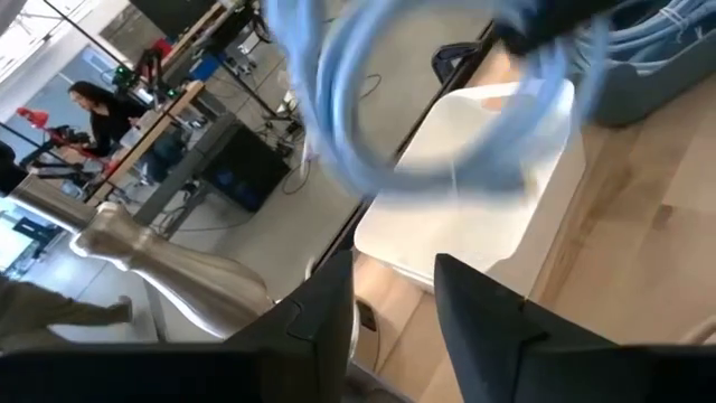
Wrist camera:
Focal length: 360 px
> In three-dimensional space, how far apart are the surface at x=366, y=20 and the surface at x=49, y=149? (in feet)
I get 11.6 feet.
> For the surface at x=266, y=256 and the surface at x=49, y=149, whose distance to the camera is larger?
The surface at x=49, y=149 is deeper.
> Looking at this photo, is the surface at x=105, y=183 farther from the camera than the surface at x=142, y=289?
Nope
